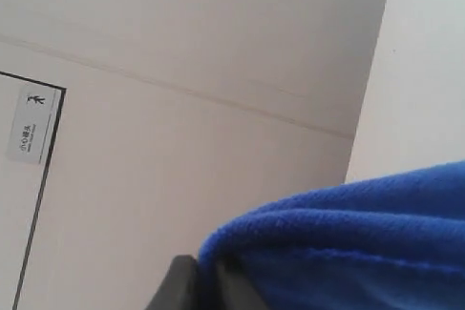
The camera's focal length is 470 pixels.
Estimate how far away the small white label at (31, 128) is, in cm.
74.5
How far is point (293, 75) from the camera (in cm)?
87.6
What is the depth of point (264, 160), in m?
0.888
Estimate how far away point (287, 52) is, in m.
0.866
